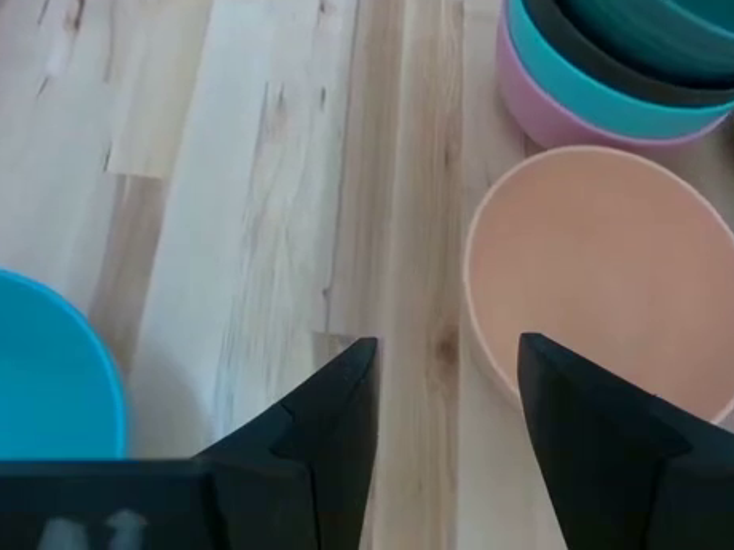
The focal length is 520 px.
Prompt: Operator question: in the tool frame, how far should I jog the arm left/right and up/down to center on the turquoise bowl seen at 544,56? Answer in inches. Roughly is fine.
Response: right by 3 in, up by 3 in

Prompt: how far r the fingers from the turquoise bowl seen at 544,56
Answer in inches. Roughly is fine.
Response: ~9 in

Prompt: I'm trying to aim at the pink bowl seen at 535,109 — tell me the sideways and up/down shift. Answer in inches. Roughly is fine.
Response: right by 3 in, up by 2 in

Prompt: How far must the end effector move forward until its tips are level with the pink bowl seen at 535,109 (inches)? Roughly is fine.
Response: ~9 in

